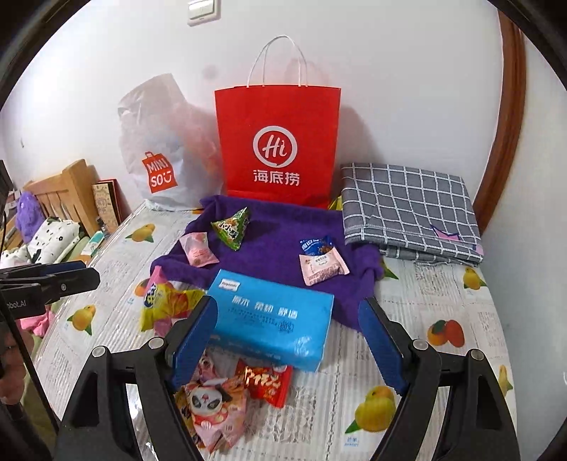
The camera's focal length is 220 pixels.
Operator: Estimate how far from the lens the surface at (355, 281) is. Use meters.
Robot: 0.335 m
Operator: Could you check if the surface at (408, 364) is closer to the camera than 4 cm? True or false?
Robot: false
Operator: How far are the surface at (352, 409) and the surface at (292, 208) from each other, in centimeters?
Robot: 37.0 cm
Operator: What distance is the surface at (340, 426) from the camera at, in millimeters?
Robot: 180 mm
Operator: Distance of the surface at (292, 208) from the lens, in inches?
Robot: 17.4 in
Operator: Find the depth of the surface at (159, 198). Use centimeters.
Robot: 45.5 cm
